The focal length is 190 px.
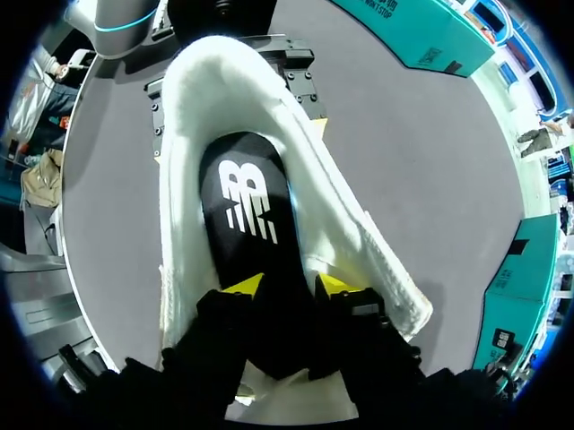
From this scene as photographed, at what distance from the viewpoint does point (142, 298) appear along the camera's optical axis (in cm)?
13.7

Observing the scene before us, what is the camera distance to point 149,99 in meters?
0.164

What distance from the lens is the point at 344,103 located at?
0.586 ft

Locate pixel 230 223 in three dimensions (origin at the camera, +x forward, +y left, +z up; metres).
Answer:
(0.115, 0.039, -0.011)

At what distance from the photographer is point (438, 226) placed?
6.66 inches

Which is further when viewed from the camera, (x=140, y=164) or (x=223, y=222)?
(x=140, y=164)

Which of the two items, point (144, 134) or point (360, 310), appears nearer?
point (360, 310)

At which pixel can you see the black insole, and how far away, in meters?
[247, 197], 0.117 meters

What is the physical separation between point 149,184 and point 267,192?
0.442ft

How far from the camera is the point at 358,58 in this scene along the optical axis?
0.633 feet

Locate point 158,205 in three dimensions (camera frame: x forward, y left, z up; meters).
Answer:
(0.151, 0.128, 0.001)

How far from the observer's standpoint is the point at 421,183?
0.174m

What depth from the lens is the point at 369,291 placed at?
7.8cm

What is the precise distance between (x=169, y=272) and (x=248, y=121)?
3.54 inches

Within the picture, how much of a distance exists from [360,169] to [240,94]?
13.2 centimetres

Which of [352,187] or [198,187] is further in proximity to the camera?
[352,187]

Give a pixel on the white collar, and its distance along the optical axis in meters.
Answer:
(194, 134), 0.088 meters

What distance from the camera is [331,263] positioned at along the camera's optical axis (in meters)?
0.102

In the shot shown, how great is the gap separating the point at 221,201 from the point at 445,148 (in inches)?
10.70
